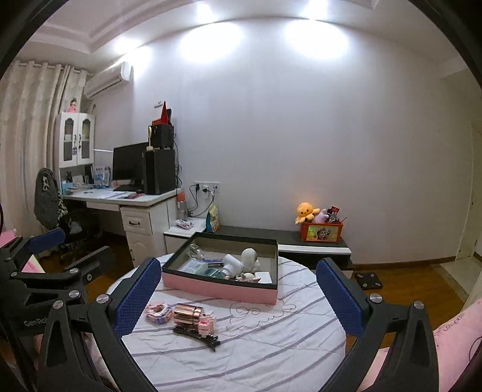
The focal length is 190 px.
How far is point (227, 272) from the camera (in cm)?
43.2
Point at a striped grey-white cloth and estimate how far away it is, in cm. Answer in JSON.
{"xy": [288, 346], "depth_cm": 25.0}
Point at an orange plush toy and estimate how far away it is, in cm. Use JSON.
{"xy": [305, 210], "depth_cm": 134.3}
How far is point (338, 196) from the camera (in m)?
1.417
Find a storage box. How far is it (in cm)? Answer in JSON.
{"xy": [214, 245], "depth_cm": 60.8}
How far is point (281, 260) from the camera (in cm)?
55.2
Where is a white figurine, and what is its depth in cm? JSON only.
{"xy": [250, 260], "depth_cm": 46.6}
